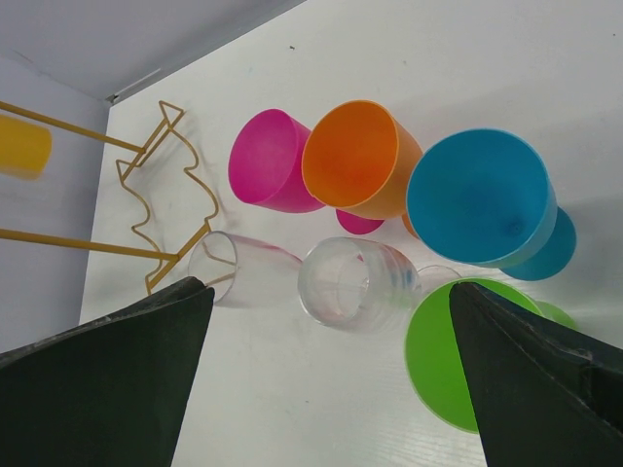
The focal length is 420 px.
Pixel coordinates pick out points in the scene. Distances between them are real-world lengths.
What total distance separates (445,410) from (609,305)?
0.198 metres

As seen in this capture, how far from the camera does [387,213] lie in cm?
31.7

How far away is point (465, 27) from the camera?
44.8 centimetres

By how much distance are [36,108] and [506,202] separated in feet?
3.059

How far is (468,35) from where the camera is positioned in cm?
44.4

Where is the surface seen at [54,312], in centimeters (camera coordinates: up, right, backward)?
(-15.7, -50.5, -85.4)

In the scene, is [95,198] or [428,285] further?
[95,198]

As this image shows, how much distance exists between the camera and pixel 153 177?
775 millimetres

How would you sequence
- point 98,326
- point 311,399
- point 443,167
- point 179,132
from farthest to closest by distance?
point 179,132 > point 311,399 > point 443,167 > point 98,326

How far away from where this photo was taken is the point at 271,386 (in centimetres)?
51.8

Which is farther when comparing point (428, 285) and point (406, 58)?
point (406, 58)

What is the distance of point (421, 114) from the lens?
0.462 metres

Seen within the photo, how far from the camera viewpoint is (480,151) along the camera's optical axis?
0.267 meters

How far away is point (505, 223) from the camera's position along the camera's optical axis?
0.327 meters

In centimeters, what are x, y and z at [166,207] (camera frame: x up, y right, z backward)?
(4.4, -24.5, -73.0)

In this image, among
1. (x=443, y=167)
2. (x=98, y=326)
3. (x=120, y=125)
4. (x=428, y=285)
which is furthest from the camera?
(x=120, y=125)

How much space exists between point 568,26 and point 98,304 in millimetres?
836

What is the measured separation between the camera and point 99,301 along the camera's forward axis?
80.4 centimetres

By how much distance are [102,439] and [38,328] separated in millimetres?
899

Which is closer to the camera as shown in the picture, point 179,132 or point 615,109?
point 615,109

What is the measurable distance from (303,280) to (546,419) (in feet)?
0.704

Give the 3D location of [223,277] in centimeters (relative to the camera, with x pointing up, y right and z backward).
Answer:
(-3.0, -6.0, -29.2)

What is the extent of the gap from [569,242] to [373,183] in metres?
0.175
